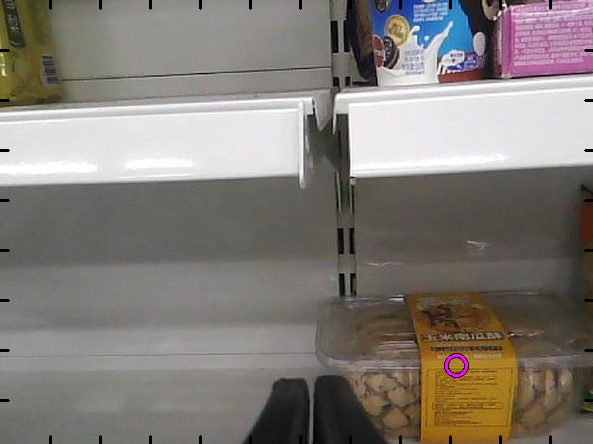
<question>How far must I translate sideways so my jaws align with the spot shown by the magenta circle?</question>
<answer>right by 11.9 cm</answer>
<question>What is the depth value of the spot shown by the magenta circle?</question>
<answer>48.0 cm</answer>
